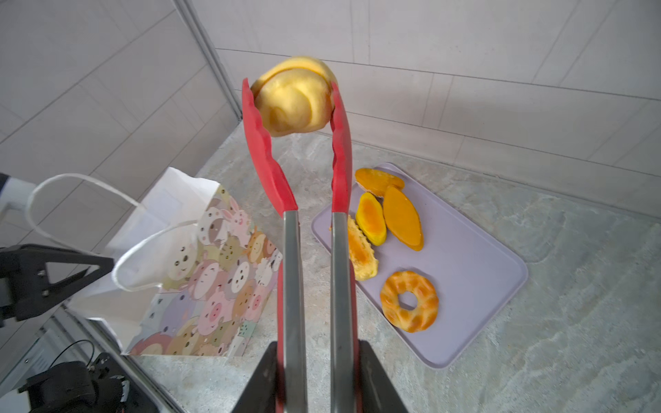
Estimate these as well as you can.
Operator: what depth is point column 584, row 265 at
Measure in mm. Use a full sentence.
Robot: Seen from the camera, point column 584, row 265 lies at a depth of 428 millimetres.
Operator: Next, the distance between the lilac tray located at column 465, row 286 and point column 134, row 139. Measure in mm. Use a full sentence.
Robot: In the real scene, the lilac tray located at column 465, row 286 and point column 134, row 139 are separated by 866 millimetres, point to point.
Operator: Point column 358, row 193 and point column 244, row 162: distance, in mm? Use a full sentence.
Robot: Between point column 358, row 193 and point column 244, row 162, the distance is 374 millimetres.
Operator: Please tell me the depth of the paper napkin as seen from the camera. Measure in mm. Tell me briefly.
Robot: I can't see the paper napkin here.
